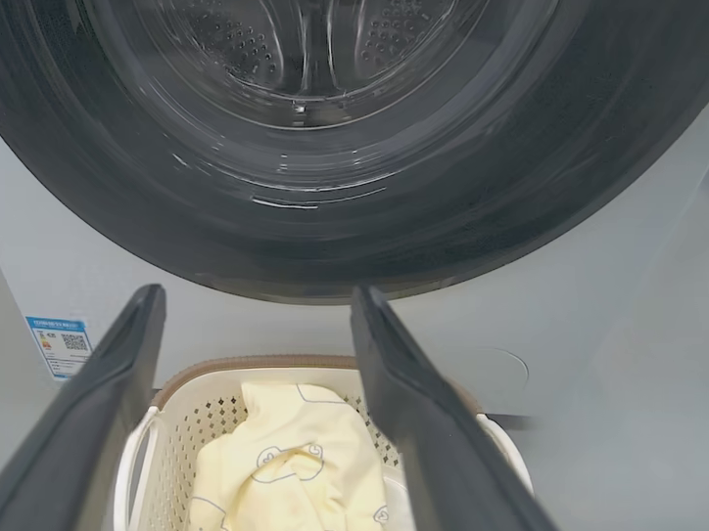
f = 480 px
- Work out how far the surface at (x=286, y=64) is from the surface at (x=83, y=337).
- Approx. 35.3 cm.
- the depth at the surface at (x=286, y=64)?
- Approx. 36.2 cm.
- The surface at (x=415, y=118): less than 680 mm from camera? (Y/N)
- Y.
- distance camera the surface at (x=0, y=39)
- Approx. 26.0 cm.
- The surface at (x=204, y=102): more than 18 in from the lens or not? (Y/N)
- N.
